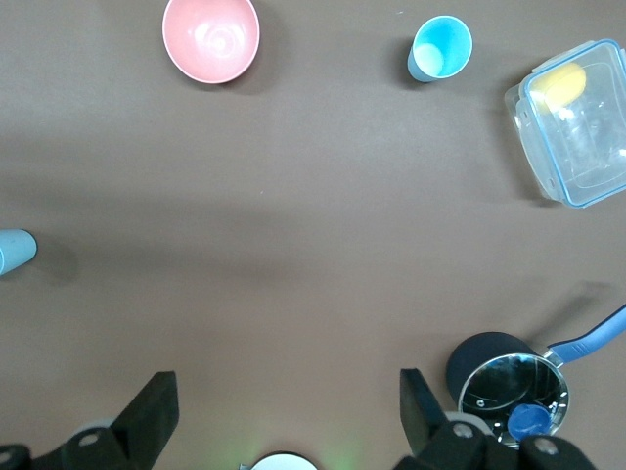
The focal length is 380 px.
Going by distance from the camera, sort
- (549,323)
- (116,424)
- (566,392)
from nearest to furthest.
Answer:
(116,424) < (566,392) < (549,323)

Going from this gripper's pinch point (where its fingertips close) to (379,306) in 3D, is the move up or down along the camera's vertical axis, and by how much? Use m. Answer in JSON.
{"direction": "down", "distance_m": 0.060}

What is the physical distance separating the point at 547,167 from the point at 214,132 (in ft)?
1.620

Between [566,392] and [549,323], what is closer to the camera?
[566,392]

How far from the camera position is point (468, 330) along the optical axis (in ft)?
2.136

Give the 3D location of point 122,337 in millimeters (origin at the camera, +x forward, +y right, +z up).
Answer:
(669, -343, -179)

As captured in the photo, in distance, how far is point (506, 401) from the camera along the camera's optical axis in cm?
62.9

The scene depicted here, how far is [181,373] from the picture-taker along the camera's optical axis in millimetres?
681

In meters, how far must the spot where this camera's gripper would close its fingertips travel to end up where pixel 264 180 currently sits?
0.471

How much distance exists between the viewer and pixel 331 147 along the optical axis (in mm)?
592

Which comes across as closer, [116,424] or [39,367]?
[116,424]

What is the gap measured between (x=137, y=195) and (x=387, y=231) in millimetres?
413

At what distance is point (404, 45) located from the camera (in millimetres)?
559

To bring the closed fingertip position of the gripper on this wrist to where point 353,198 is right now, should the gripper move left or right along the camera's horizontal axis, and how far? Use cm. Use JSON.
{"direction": "right", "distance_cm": 7.2}

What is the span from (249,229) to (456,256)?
343 mm

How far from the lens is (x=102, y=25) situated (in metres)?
0.563

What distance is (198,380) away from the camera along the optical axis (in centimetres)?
68.4

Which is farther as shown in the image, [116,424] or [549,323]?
[549,323]

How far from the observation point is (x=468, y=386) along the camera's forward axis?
58.8cm

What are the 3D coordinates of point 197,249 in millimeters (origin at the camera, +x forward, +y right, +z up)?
(632, -197, -21)

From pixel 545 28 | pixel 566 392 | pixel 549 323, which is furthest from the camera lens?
pixel 549 323

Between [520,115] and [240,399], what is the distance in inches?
25.79

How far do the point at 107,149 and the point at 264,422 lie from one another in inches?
21.61

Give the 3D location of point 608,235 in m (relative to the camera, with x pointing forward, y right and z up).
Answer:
(0.611, 0.478, 0.002)

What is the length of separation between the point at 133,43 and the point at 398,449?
82.7cm

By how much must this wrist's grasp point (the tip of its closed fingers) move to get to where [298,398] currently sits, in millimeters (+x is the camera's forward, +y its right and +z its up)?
(523, -19, -234)

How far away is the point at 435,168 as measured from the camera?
1.954 ft
